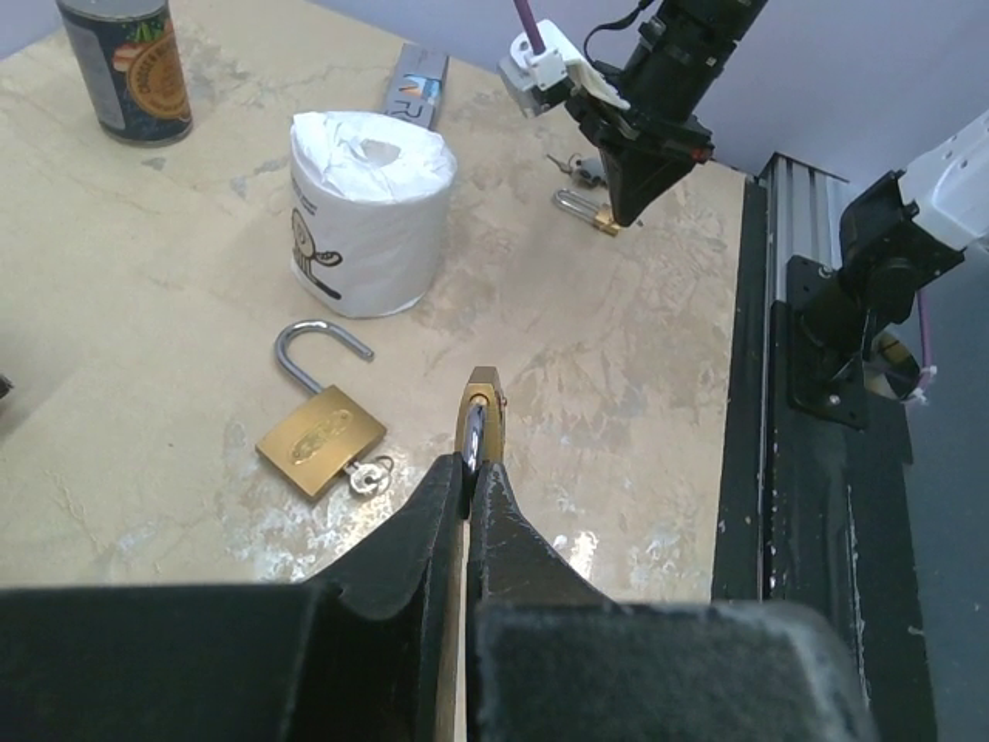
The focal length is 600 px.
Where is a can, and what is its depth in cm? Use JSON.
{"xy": [130, 70], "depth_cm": 45.6}
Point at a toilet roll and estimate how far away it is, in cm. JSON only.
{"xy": [371, 209], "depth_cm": 38.0}
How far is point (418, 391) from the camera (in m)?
0.43
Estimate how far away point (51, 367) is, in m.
0.38
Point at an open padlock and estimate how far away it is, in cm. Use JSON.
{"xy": [319, 439], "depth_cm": 38.0}
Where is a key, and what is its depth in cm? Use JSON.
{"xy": [368, 476], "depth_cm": 38.3}
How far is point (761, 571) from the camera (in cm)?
41.9
